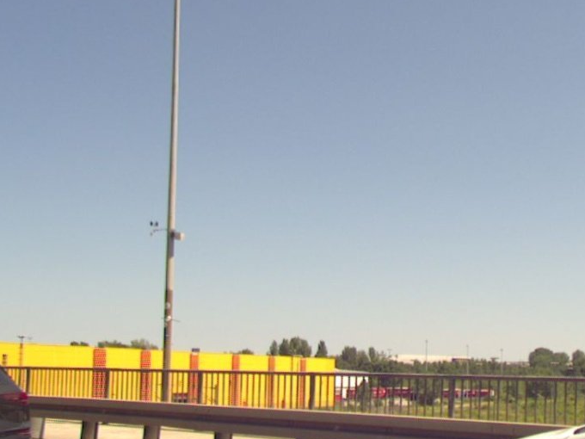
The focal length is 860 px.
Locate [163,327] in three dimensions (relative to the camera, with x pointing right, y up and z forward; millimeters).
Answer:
(-2262, -1865, 15421)

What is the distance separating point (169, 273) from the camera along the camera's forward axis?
1570 cm

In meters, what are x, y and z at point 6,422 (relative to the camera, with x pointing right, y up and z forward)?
(-2.85, -1.98, 8.72)

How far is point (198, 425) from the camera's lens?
32.7 ft

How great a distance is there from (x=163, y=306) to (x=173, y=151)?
9.04 feet

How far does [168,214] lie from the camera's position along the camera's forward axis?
625 inches

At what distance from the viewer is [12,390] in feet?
29.2

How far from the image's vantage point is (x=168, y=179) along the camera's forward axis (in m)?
15.9

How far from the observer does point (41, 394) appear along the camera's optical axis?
9057mm

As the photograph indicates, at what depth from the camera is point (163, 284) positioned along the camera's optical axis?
615 inches

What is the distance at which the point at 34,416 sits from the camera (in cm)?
890

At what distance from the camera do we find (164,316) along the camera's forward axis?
15.6 metres

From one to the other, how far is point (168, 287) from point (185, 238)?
912 millimetres

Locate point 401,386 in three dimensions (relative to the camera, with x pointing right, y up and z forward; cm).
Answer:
(150, -223, 1156)
